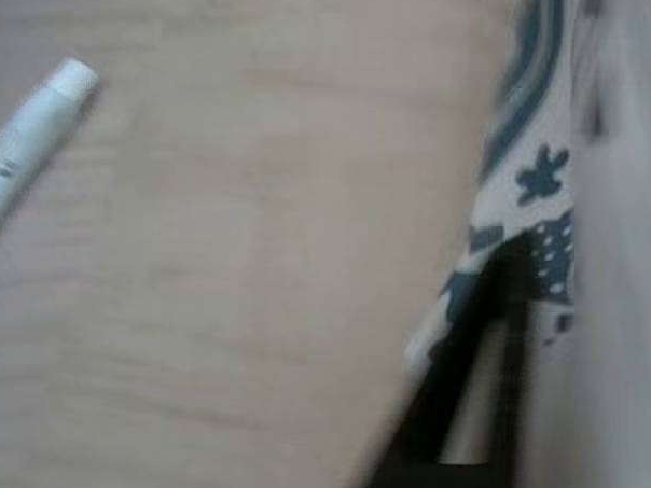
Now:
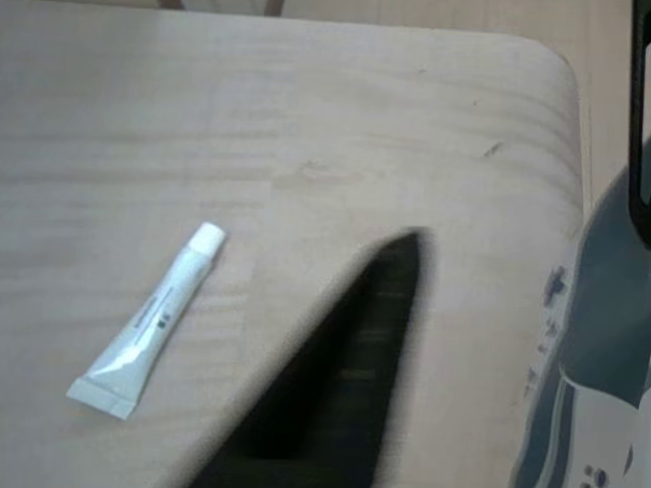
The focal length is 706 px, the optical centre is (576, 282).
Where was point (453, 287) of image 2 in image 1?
[370, 131]
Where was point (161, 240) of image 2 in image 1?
[29, 89]
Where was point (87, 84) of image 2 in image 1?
out of view
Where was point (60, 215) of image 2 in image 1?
out of view
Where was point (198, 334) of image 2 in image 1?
[60, 191]
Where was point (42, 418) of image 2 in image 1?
out of view
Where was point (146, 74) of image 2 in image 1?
out of view
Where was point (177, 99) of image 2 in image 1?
out of view
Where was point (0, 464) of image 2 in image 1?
out of view
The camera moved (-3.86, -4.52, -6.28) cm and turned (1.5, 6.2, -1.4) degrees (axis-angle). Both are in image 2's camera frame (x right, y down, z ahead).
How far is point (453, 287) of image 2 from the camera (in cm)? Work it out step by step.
Same point in image 1: (370, 131)
Lens distortion: small
Without the rotation = (370, 131) rotated by (-1.5, -6.2, 1.4) degrees = (289, 139)
Shift in x = 289 - 453 = -164 px
Pixels from centre = 289 - 576 = -287 px
Depth = (focal length · move right - pixels from centre · move ahead) / shift = (706 · (-3.86) - (-287) · (-6.28)) / (-164) = (-2725.16 - 1802.36) / (-164) = -4527.52 / (-164) = 27.6 cm
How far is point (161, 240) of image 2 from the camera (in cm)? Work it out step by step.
Same point in image 1: (29, 89)
Lens distortion: too large to triangulate
Depth ≈ 26.8 cm
